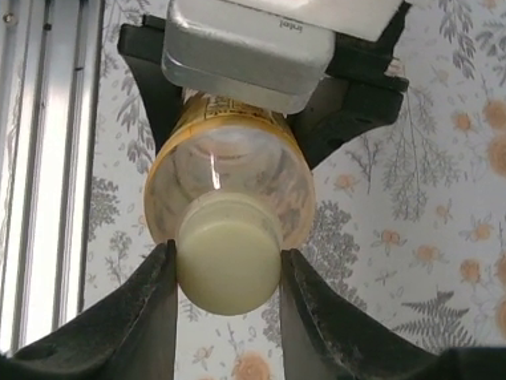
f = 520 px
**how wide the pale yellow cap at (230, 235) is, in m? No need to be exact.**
approximately 0.03 m

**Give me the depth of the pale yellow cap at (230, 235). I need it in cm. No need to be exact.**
approximately 14 cm

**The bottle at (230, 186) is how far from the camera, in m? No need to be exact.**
approximately 0.16 m

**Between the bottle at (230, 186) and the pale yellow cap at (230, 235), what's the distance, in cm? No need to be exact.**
approximately 3 cm

